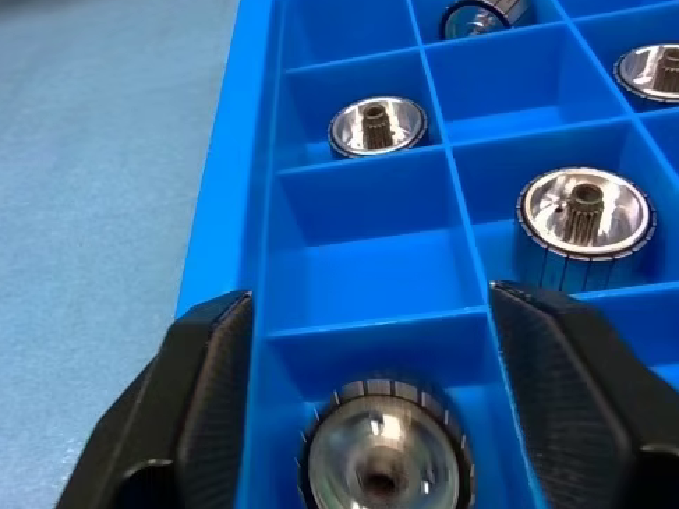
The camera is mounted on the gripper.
Taking depth into account, what's the distance between point (307, 456) and point (131, 254)? (Unit: mm) Reply in plain English. The vector from point (307, 456) to point (131, 254) has a length of 138 mm.
Taking depth into account, what's the distance between point (622, 349) and point (273, 183)? (Unit: mm) Reply in plain English. The vector from point (622, 349) to point (273, 183) has a length of 114 mm.
Taking depth into account, what's the distance between point (275, 360) and point (140, 229)? (Unit: mm) Reply in plain English. The vector from point (275, 360) to point (140, 229) has a length of 129 mm.
What's the camera's distance to point (307, 456)? (Unit: mm) Reply in plain English. The distance from the camera to point (307, 456) is 124 mm.
I'd like the distance from the camera to point (273, 183). (Unit: mm) Reply in plain English. The range from the camera to point (273, 183) is 168 mm.
Give me the range from the camera to point (622, 349). (Unit: mm) Reply in plain English. From the lens, point (622, 349) is about 75 mm away.
So how far away from us is point (131, 254) in this picture? (Unit: mm) Reply in plain English. Relative to the camera, point (131, 254) sits at a depth of 228 mm.
What's the distance from my viewpoint to point (364, 504)? (Unit: mm) Reply in plain English. The range from the camera to point (364, 504) is 121 mm.
